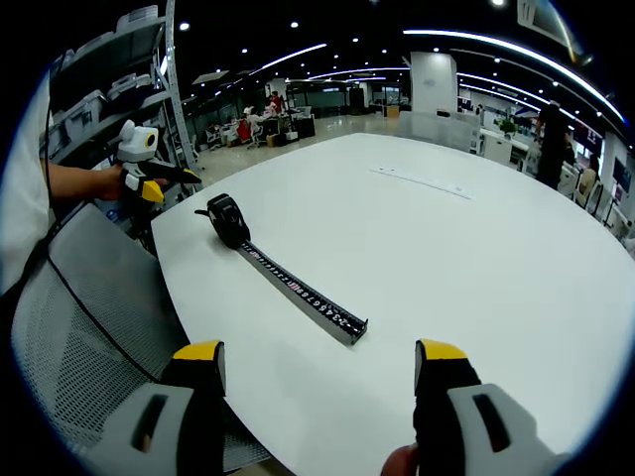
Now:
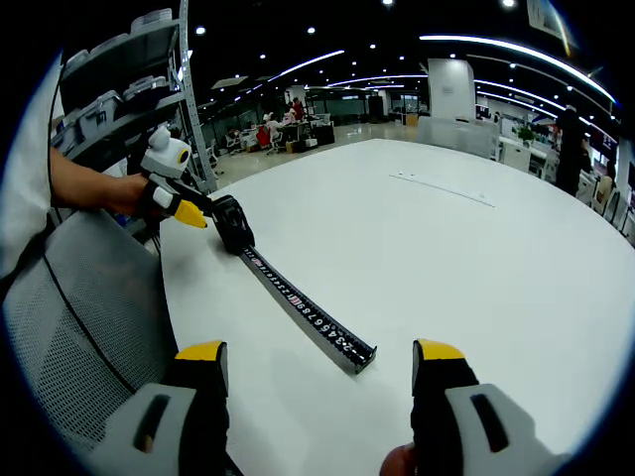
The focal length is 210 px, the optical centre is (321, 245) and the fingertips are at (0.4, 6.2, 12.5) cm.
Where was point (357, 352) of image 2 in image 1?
[352, 326]
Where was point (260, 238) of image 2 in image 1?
[254, 232]
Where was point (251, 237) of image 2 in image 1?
[247, 232]
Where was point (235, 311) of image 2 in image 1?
[239, 300]
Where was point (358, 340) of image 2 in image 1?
[351, 316]
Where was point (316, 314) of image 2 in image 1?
[313, 297]
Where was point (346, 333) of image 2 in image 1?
[341, 311]
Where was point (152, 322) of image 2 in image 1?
[159, 318]
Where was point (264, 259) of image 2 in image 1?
[261, 251]
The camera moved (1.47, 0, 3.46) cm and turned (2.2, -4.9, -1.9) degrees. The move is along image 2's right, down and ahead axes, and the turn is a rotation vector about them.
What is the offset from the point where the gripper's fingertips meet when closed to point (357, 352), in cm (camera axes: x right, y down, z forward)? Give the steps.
In image 1: (352, 326)
Lens distortion: too large to triangulate
Depth by eye ~ 15.8 cm
Right of the camera ~ 3.1 cm
Down from the camera ~ 9.0 cm
From the fingertips = (right, down, depth) - fingertips = (3.1, 9.0, 15.8) - (0.4, 6.2, 12.5) = (2.7, 2.8, 3.3) cm
Between the fingers? no
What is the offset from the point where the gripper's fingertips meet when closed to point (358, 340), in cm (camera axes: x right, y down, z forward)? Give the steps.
In image 1: (351, 316)
Lens distortion: too large to triangulate
Depth by eye ~ 16.9 cm
Right of the camera ~ 3.3 cm
Down from the camera ~ 8.3 cm
From the fingertips = (right, down, depth) - fingertips = (3.3, 8.3, 16.9) - (0.4, 6.2, 12.5) = (2.9, 2.1, 4.4) cm
Between the fingers? no
